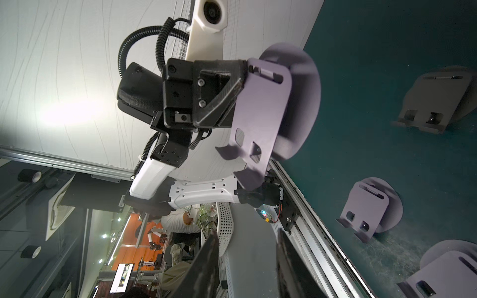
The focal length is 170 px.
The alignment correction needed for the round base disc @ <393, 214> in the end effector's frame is 9.1 in to the right and 4.9 in down.
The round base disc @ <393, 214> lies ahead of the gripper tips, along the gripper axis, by 5.2 in.
